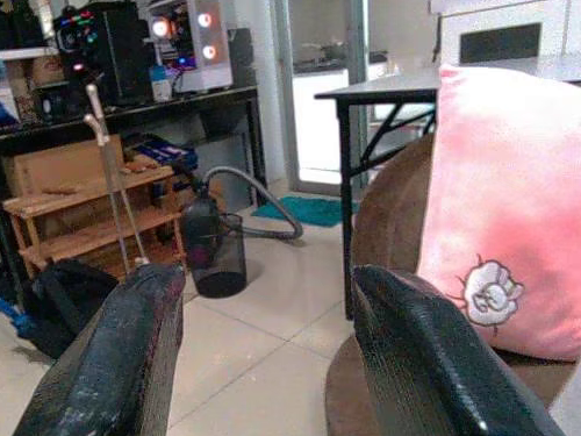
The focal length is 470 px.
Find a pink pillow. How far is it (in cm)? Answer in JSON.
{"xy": [510, 235], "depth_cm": 58.0}
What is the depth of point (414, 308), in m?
0.075
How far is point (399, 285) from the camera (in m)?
0.088
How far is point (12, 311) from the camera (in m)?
1.381
